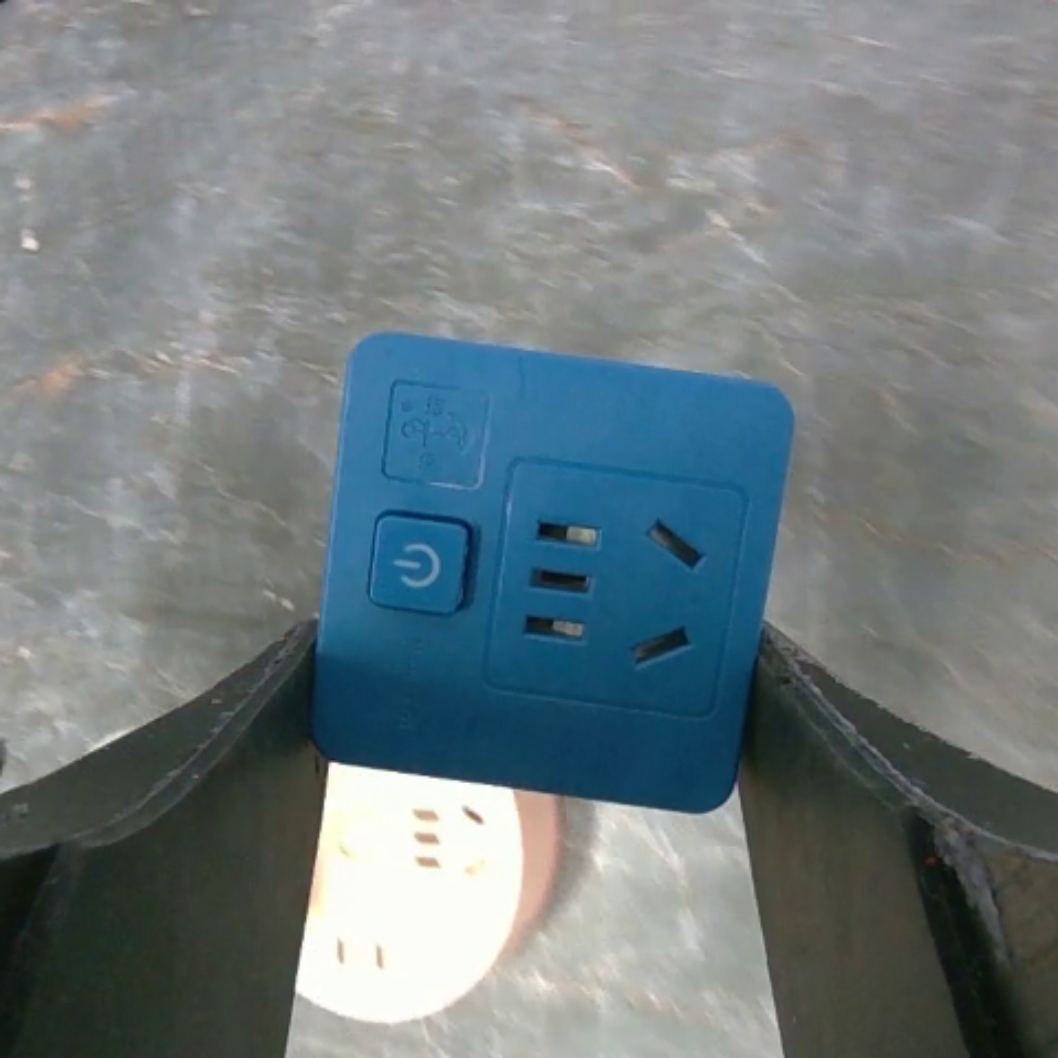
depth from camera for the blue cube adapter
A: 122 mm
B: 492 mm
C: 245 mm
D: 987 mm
A

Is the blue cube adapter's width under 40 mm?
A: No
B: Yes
A

